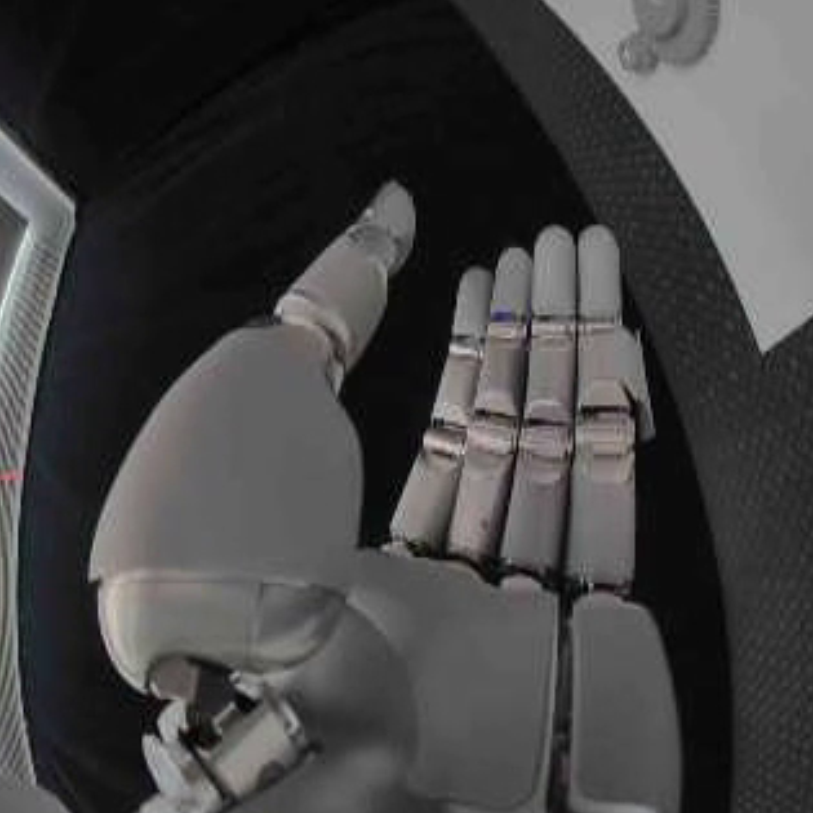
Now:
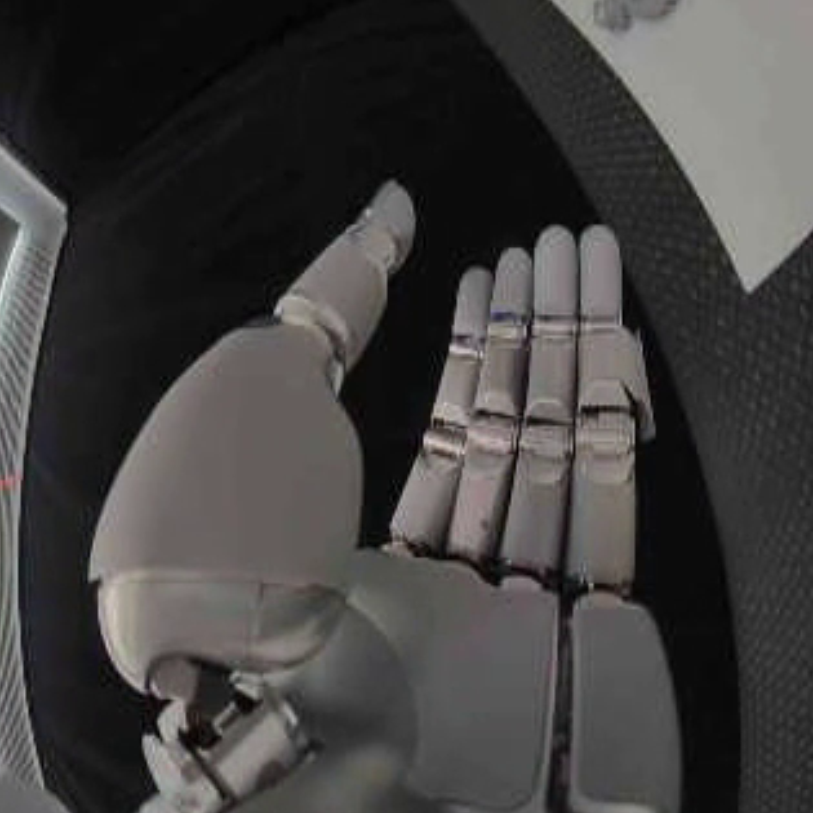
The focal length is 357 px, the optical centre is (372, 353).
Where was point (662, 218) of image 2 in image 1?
[678, 264]
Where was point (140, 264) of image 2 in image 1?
[147, 267]
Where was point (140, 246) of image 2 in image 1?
[148, 248]
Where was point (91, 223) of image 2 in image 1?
[100, 222]
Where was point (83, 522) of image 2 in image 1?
[83, 522]
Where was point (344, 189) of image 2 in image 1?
[354, 203]
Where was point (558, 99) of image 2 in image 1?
[575, 131]
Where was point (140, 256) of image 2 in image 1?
[148, 259]
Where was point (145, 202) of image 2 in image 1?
[154, 205]
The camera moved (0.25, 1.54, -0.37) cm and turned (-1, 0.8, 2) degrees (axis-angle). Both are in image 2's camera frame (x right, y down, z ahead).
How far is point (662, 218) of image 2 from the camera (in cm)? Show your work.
Same point in image 1: (678, 264)
Lens distortion: too large to triangulate
Depth ~ 18.0 cm
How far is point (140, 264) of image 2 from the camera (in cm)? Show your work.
Same point in image 1: (147, 267)
Lens distortion: too large to triangulate
Depth ~ 111.4 cm
